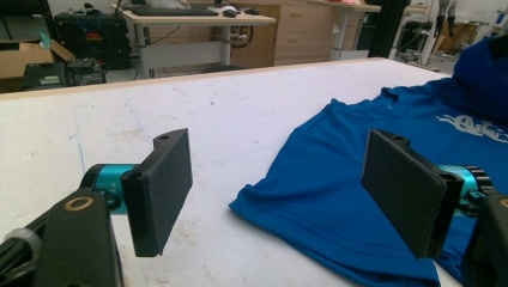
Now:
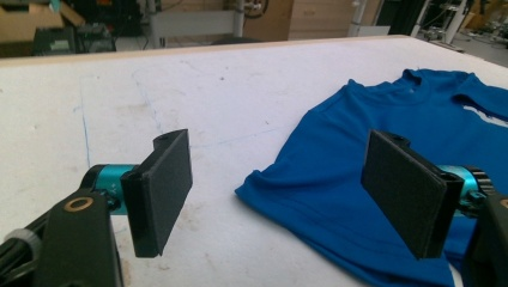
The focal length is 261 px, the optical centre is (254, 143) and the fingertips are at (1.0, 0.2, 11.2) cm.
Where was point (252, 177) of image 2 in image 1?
[244, 191]
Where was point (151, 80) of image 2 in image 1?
[144, 107]
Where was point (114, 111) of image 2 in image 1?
[109, 137]
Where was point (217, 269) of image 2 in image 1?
[215, 279]
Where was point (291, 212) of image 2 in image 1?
[284, 222]
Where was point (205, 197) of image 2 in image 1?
[200, 213]
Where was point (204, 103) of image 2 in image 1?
[196, 126]
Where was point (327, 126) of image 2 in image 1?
[314, 142]
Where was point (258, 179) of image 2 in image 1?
[250, 193]
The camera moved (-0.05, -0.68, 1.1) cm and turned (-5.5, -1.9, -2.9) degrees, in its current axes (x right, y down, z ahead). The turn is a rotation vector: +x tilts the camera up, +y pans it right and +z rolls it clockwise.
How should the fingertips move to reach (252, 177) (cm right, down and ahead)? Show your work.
Match in image 1: (244, 191)
Lens distortion: small
With the camera's turn undone = (244, 191) rotated by (5.5, 1.9, 2.9) degrees = (251, 165)
Shift in y = 165 − 177 = -12 px
Pixels from centre = 165 − 143 = 22 px
Depth = (focal length × move down − pixels from centre × move ahead) / shift = (261 × (-0.68) − 22 × 1.1) / (-12) = (-177.48 − 24.2) / (-12) = -201.68 / (-12) = 16.8 cm
Right of the camera = (x − centre x) × depth / focal length = (252 − 254) × 16.8 / 261 = -0.1 cm
Down from the camera = (y − centre y) × depth / focal length = (177 − 143) × 16.8 / 261 = 2.2 cm
Offset = (right, down, depth) − fingertips = (-0.1, 2.2, 16.8) − (1.0, 0.2, 11.2) = (-1.1, 2.0, 5.6) cm
Would the fingertips close on that exact spot? no
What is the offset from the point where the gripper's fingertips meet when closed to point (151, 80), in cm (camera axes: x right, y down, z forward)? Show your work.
Match in image 1: (144, 107)
Lens distortion: small
With the camera's turn undone = (144, 107) rotated by (5.5, 1.9, 2.9) degrees = (155, 76)
Shift in x = 155 − 151 = 4 px, too small to triangulate
Depth ≈ 28.7 cm
Right of the camera = (x − centre x) × depth / focal length = (151 − 254) × 28.7 / 261 = -11.3 cm
Down from the camera = (y − centre y) × depth / focal length = (80 − 143) × 28.7 / 261 = -6.9 cm
Offset = (right, down, depth) − fingertips = (-11.3, -6.9, 28.7) − (1.0, 0.2, 11.2) = (-12.3, -7.1, 17.5) cm
Would the fingertips close on that exact spot? no
